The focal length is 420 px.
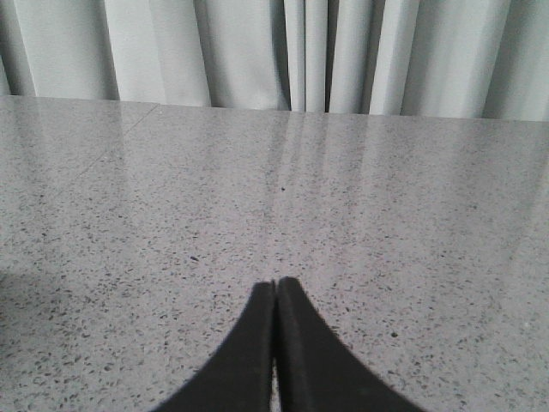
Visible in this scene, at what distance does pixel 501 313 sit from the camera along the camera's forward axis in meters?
0.23

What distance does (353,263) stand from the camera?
271 millimetres

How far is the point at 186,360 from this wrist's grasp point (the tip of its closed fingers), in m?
0.10

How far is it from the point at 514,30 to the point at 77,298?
608 millimetres

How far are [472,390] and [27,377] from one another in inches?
7.73

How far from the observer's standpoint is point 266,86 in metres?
0.62

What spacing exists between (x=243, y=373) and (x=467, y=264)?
242 millimetres

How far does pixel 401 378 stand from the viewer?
19.3cm

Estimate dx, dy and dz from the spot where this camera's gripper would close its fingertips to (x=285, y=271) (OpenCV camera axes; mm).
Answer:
(4, 14, 143)

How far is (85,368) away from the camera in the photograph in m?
0.19

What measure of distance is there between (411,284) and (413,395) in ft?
0.26

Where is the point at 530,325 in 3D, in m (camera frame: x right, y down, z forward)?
(0.135, 0.069, 0.227)

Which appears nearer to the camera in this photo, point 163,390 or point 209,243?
point 163,390

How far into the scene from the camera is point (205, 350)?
0.20m

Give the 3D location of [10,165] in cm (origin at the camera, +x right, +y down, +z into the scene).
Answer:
(-24.4, -2.9, 38.8)

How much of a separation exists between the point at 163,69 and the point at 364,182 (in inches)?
13.51

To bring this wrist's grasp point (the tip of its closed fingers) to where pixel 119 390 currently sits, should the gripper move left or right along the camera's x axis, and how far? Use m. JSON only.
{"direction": "left", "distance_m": 0.068}

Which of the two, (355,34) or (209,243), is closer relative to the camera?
(209,243)

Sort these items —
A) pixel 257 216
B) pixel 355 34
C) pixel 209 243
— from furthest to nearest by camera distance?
pixel 355 34, pixel 257 216, pixel 209 243

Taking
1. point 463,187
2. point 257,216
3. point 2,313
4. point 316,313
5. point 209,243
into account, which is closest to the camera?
point 316,313

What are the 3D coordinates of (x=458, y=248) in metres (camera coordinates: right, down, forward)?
(0.125, 0.036, 0.293)

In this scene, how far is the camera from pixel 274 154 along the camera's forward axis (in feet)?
1.44

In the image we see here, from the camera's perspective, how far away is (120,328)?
0.699ft

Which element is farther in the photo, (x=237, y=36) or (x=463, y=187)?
(x=237, y=36)

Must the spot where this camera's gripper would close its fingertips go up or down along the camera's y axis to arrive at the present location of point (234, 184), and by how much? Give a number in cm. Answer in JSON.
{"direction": "up", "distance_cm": 4.3}

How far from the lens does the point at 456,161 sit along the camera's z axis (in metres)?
0.44

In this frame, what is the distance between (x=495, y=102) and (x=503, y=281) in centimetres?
43.6
